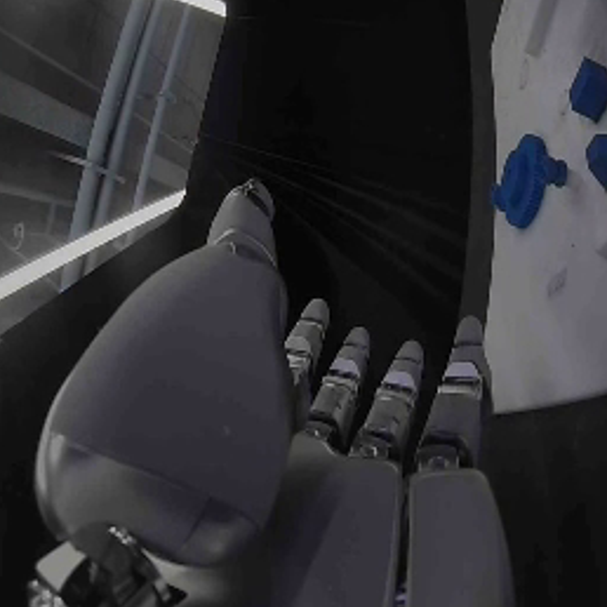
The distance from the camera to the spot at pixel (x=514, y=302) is 225 mm.
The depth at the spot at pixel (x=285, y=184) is 1498 mm.
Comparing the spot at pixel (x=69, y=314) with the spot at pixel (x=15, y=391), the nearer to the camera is the spot at pixel (x=15, y=391).
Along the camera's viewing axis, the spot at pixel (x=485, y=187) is 350 mm out.
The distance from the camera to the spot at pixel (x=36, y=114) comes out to 1594 mm.
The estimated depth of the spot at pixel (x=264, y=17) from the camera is 1491 mm.
